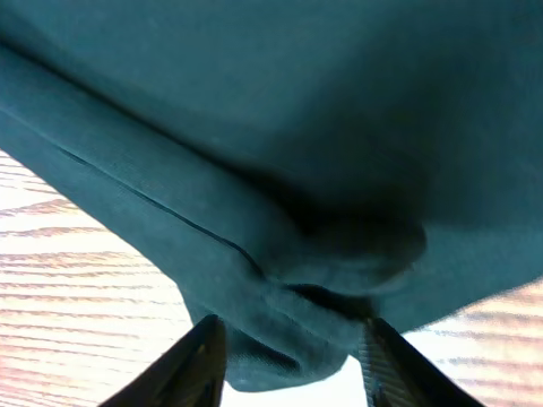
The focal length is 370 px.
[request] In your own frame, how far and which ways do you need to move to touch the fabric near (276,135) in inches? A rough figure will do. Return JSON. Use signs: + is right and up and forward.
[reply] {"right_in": 0, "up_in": 2, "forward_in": 2}
